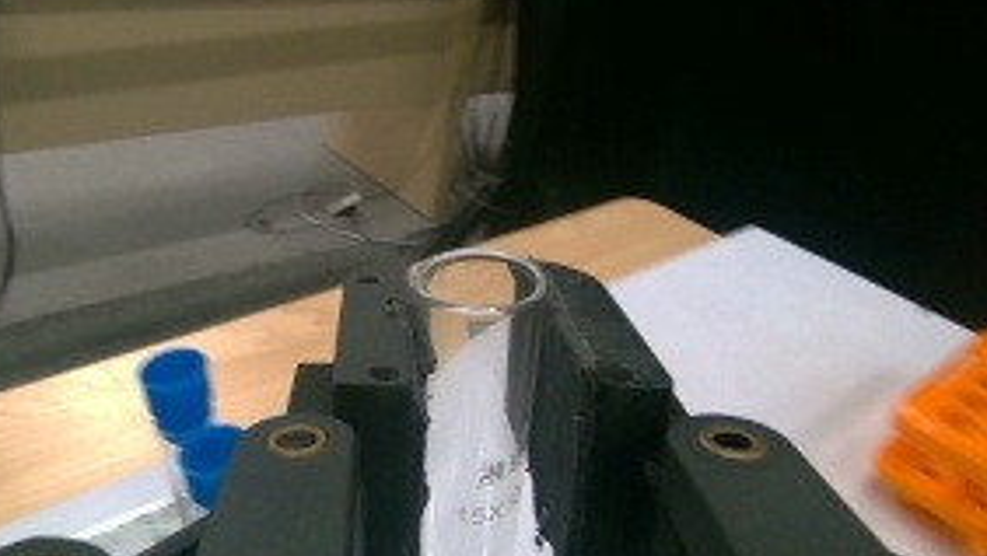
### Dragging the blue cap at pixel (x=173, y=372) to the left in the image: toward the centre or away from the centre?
away from the centre

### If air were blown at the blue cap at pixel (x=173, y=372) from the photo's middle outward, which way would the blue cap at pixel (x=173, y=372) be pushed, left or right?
left

